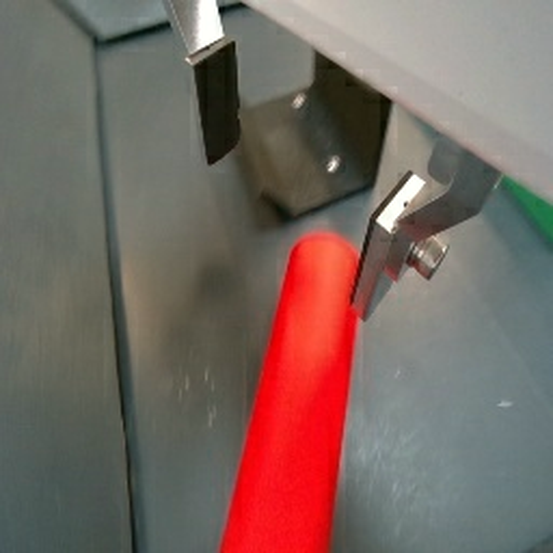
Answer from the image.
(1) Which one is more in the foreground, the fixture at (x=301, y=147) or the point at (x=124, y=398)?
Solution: The point at (x=124, y=398), by the look of it.
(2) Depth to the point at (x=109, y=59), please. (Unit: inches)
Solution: Maybe 15.9 in.
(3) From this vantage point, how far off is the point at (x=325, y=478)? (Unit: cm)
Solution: 15.5 cm.
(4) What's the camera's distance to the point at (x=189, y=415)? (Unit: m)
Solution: 0.214 m from the camera.
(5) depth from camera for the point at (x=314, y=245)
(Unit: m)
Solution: Somewhere near 0.207 m.
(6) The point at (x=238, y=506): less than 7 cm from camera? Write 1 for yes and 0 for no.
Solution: 0
